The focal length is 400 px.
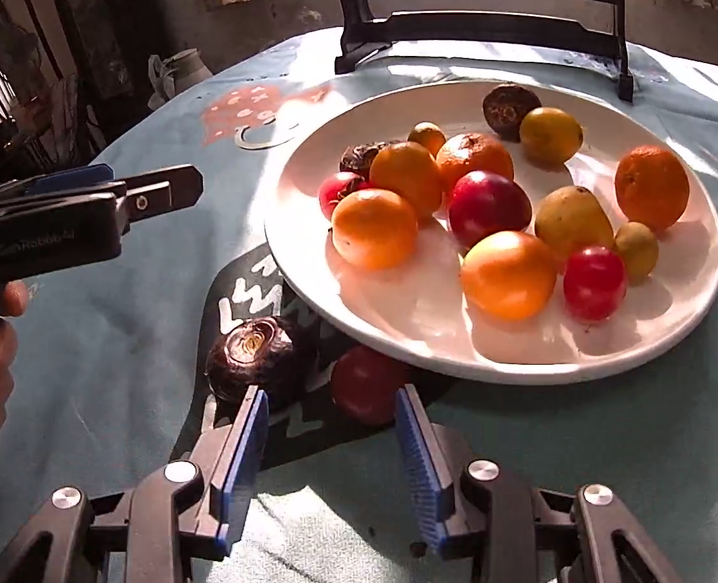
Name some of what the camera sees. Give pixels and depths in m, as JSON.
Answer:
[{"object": "dark wrinkled fruit", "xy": [252, 351], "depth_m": 0.159}, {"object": "white plate", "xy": [402, 320], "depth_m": 0.169}, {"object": "red fruit", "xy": [367, 382], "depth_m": 0.138}]

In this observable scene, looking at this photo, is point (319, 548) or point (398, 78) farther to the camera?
point (398, 78)

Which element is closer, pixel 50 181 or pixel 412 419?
pixel 412 419

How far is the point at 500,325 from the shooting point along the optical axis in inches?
6.24

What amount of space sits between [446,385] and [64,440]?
0.654 feet

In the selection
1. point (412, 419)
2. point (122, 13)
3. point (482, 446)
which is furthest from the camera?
point (122, 13)

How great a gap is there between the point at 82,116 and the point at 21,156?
172.8 cm

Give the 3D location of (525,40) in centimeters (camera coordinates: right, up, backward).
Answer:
(20.5, 30.0, -37.7)

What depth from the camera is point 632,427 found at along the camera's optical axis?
12.0cm

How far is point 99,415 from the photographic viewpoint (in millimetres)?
170

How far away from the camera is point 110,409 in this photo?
172 mm

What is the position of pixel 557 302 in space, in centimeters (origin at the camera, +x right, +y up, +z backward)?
(8.9, -0.4, -16.1)

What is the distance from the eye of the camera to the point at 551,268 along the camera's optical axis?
0.453 feet

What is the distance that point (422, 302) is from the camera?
17.6cm

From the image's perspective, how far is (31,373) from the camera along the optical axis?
0.651 feet

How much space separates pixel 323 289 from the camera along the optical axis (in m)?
0.169

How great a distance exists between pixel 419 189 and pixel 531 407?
0.114 meters
